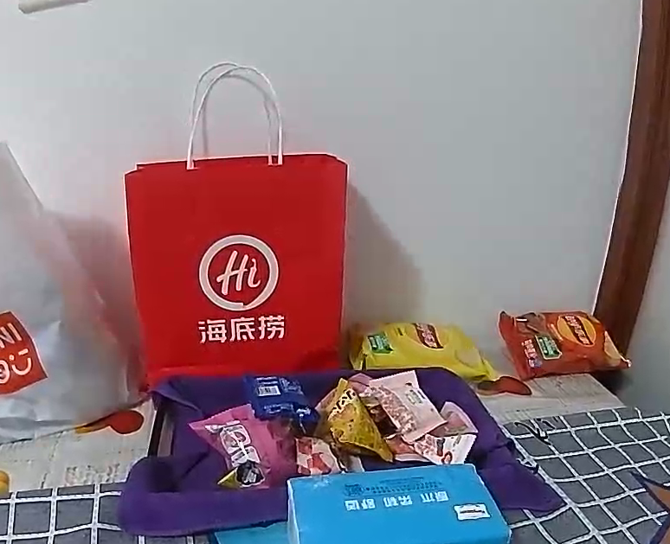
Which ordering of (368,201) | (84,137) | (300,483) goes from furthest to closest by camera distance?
(368,201)
(84,137)
(300,483)

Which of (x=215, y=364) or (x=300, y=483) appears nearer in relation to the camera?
(x=300, y=483)

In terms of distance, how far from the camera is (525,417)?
0.583m

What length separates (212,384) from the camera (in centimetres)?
58.2

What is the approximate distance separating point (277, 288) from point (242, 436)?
201 mm

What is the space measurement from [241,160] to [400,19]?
26.2 centimetres

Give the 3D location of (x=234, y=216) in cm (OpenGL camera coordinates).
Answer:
(-10.3, 6.0, -54.9)

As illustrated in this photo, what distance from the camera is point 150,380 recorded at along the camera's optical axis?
0.579 m

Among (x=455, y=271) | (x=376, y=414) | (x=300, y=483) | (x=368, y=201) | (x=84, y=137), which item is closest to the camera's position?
(x=300, y=483)

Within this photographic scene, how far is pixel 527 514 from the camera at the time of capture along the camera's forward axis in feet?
1.394

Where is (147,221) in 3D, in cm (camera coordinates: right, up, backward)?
(-19.1, 6.0, -52.9)

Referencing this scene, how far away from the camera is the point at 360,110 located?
646mm

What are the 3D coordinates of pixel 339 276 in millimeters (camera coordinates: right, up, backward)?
(5, -5, -589)

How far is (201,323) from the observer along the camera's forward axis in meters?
0.575

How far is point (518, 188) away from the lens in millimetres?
724

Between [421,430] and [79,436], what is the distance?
37.0 centimetres

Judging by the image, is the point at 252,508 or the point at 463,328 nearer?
the point at 252,508

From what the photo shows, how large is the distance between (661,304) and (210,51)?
2.348 ft

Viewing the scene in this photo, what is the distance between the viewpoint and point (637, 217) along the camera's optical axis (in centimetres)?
73.2

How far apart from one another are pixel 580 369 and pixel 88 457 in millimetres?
661

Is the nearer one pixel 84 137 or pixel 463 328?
pixel 84 137

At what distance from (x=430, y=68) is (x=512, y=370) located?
432 millimetres

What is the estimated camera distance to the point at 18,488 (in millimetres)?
432
